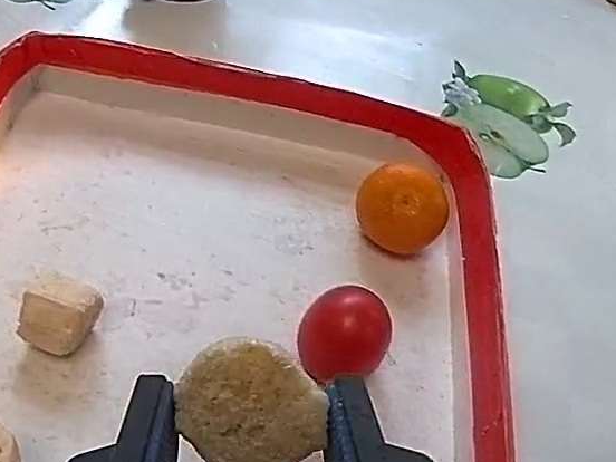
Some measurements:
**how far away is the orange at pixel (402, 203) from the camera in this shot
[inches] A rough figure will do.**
10 in

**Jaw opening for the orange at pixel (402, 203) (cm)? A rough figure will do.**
4 cm

